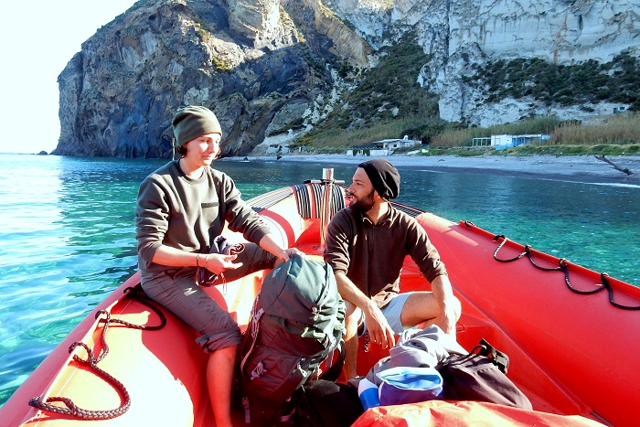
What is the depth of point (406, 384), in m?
1.380
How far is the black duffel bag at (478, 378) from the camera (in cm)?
141.2
